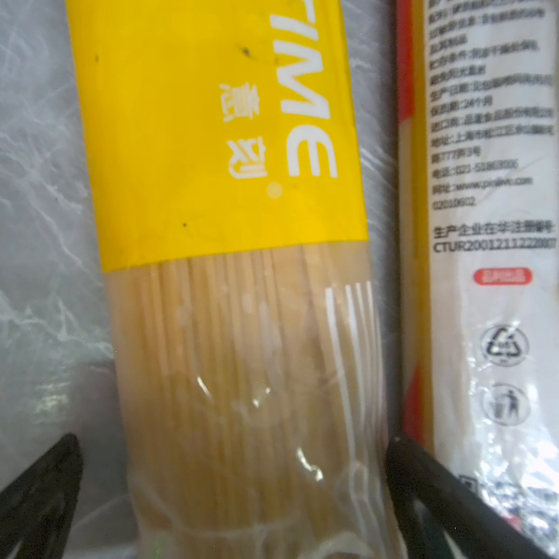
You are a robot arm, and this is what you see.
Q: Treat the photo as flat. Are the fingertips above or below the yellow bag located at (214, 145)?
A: Below
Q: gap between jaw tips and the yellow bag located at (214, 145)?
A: 0.082 m
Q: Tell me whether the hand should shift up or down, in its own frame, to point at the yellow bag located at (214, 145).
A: Up
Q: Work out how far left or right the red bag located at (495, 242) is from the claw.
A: Right 0.073 m
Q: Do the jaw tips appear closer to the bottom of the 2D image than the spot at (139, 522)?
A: No
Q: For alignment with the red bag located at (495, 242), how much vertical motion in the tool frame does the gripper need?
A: Up 0.056 m
